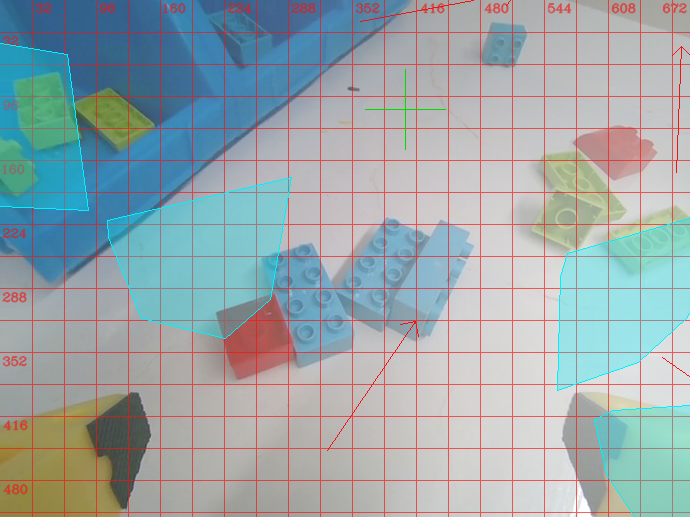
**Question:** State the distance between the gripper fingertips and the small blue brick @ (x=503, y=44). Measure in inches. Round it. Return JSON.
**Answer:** {"answer_in": 16}

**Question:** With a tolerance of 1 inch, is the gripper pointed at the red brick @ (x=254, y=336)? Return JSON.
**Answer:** {"answer": false}

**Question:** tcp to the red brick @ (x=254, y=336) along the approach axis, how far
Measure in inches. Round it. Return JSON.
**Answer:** {"answer_in": 4}

